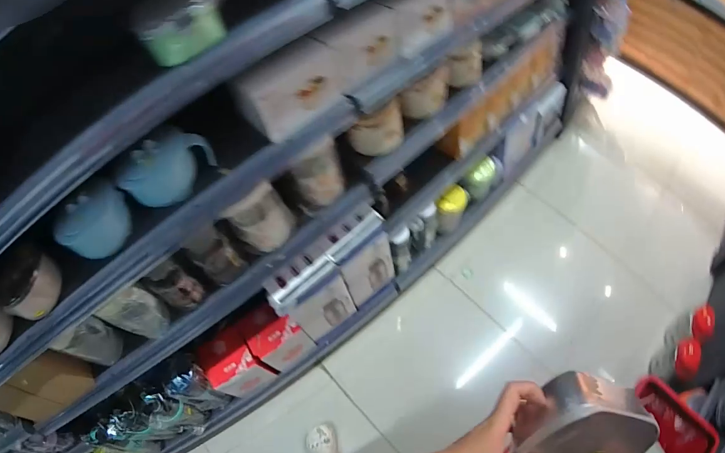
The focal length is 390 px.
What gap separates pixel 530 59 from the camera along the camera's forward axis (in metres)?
1.354

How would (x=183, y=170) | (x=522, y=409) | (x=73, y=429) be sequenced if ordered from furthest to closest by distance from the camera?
1. (x=73, y=429)
2. (x=183, y=170)
3. (x=522, y=409)

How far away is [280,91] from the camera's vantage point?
0.664m

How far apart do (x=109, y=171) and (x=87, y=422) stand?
0.946 metres

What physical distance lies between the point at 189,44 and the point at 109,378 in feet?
2.775

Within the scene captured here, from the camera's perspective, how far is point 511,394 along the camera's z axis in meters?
0.351

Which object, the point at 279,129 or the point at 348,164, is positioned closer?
the point at 279,129

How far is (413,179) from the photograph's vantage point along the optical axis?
127.5cm

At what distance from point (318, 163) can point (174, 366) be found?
2.476 feet

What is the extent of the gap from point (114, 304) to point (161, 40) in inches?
20.83

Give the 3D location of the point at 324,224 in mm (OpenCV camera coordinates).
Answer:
(-98, -4, 1001)

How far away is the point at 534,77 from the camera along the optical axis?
147.7 centimetres

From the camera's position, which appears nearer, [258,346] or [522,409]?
[522,409]

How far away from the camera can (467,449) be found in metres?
0.338

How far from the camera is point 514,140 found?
5.147ft

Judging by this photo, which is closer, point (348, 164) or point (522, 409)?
point (522, 409)

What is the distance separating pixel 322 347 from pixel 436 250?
0.618 m

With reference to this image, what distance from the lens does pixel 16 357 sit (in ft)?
1.746

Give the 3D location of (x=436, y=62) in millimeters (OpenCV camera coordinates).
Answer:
(197, -407, 904)

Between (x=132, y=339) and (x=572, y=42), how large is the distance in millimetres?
2137

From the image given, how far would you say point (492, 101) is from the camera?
1.281 metres

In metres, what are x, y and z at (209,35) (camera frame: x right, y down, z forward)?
(-0.219, -0.280, 0.483)

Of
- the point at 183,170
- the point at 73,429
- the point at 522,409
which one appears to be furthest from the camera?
the point at 73,429
